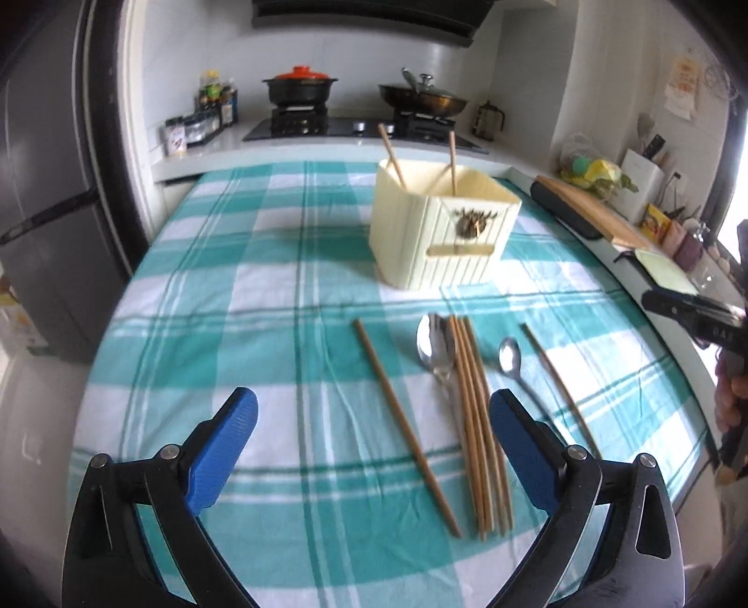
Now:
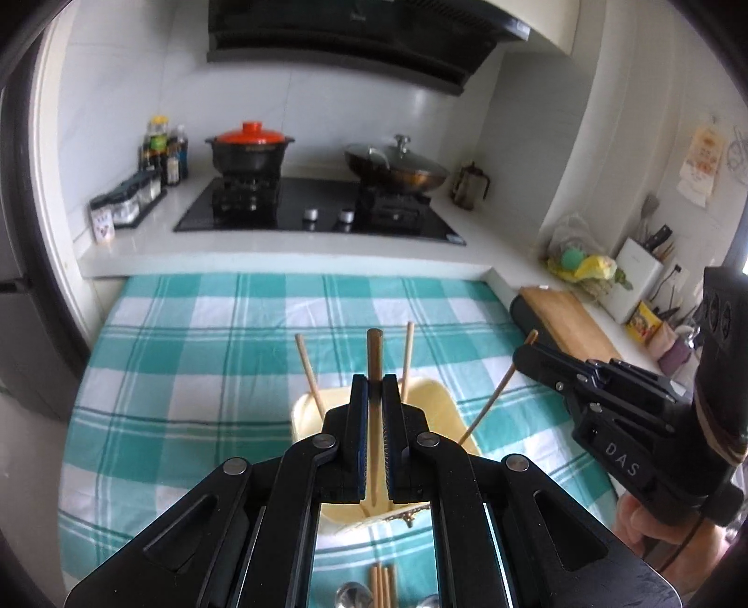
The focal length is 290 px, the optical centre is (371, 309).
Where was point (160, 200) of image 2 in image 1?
[218, 133]
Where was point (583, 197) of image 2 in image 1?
[584, 119]
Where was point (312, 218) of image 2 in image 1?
[360, 129]
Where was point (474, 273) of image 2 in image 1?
[497, 170]
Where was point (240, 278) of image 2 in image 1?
[307, 163]
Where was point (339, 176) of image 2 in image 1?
[372, 114]
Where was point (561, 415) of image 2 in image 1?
[587, 260]
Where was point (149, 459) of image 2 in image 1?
[233, 254]
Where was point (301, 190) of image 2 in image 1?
[343, 121]
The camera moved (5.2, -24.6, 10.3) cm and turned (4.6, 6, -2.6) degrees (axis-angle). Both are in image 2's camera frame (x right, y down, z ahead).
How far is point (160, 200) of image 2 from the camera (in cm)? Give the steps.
In image 1: (218, 133)
Lens distortion: too large to triangulate
Depth ~ 64.0 cm
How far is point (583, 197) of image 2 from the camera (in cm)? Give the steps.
In image 1: (584, 119)
Lens distortion: too large to triangulate
Depth ~ 71.7 cm
